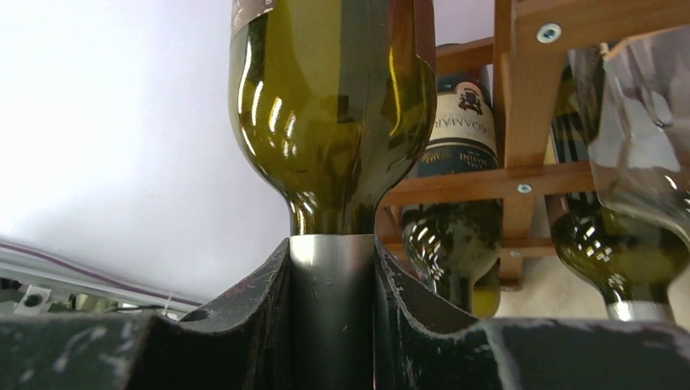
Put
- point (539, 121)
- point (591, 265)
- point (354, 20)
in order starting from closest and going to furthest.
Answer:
point (354, 20), point (539, 121), point (591, 265)

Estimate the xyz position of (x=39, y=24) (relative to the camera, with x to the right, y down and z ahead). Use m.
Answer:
(-0.351, -0.198, 0.399)

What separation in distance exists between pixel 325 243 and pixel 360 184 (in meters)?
0.02

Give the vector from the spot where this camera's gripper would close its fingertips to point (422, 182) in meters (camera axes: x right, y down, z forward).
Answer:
(0.053, -0.030, 0.076)

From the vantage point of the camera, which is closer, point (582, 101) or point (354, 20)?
point (354, 20)

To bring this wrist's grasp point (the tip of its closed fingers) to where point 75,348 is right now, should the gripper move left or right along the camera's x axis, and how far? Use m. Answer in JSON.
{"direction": "left", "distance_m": 0.021}

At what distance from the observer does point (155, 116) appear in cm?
47.4

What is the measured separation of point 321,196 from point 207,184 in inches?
19.17

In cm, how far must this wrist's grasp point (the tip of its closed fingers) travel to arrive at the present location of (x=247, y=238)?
50.1

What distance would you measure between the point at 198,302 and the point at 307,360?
690 millimetres

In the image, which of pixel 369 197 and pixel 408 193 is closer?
pixel 369 197

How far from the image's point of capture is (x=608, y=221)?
0.681ft

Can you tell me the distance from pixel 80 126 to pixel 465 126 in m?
0.50

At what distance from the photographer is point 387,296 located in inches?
3.42

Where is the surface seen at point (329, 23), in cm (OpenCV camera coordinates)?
(-0.4, -4.7, 9.5)

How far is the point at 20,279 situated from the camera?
628 mm

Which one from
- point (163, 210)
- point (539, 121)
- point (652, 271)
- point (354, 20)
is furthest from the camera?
point (163, 210)

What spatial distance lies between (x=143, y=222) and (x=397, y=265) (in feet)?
1.94

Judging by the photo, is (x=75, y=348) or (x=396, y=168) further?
(x=396, y=168)

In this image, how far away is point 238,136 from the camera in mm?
112

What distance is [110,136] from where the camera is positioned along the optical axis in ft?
1.60

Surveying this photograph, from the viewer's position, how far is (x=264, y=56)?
0.10 m

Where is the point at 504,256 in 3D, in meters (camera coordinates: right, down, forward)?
(0.134, 0.049, 0.294)

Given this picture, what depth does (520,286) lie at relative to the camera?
0.37 metres

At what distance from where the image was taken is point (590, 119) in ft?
0.56

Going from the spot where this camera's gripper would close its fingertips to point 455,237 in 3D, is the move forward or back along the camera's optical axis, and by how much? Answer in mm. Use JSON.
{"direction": "forward", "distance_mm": 94}

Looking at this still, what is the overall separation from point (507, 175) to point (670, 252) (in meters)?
0.10
